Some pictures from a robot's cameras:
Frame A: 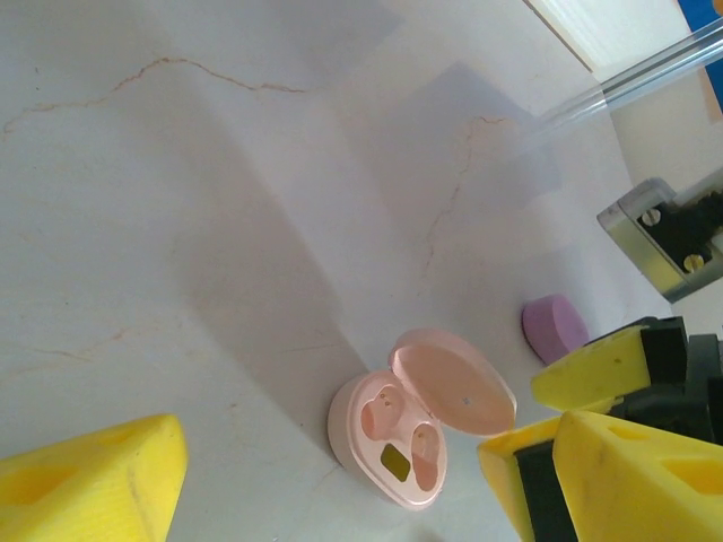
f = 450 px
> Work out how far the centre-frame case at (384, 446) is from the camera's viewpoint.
0.166 m.
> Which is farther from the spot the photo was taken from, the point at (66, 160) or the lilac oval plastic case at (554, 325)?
The lilac oval plastic case at (554, 325).
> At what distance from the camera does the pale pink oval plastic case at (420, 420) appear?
0.183 m.
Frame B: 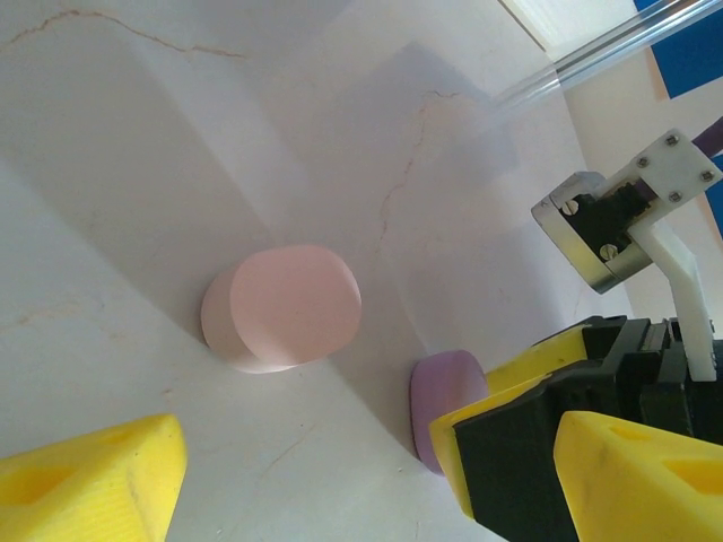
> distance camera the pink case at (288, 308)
0.145 m.
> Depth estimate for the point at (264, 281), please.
0.142 m.
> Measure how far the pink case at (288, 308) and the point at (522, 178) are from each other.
0.364 m.
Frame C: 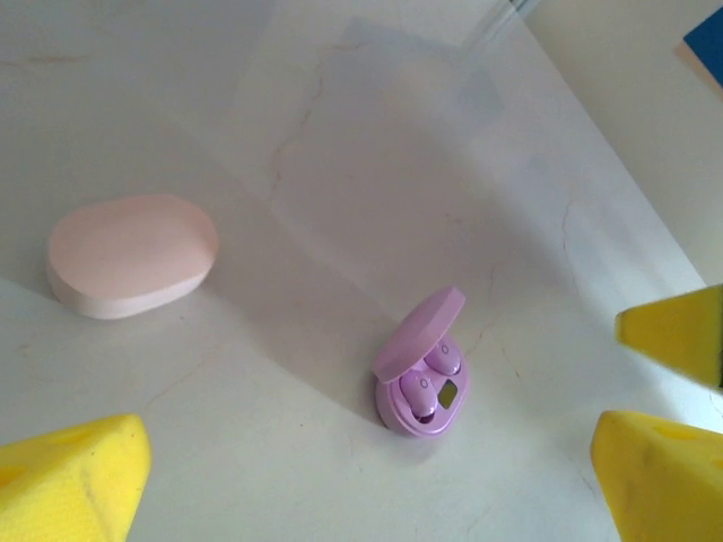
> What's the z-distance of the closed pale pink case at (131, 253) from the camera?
0.156 m.
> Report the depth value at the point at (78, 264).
0.146 m.
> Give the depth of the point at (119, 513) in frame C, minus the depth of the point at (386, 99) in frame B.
-0.201 m.
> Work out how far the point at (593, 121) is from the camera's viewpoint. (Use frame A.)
0.615 m.
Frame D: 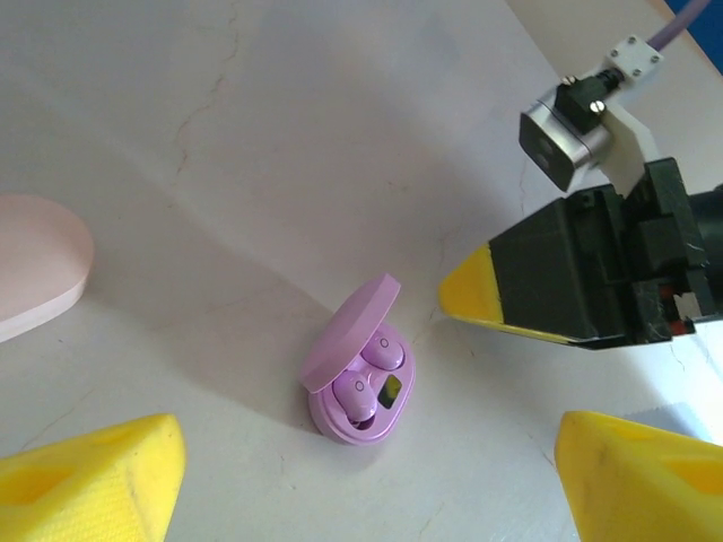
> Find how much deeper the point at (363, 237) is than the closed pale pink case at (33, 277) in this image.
0.121 m.
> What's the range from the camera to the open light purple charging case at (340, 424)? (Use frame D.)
0.175 m.
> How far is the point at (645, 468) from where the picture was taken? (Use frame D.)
0.067 m.
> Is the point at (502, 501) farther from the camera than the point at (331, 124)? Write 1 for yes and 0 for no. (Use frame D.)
0
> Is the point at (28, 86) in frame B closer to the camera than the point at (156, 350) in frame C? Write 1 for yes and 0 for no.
1
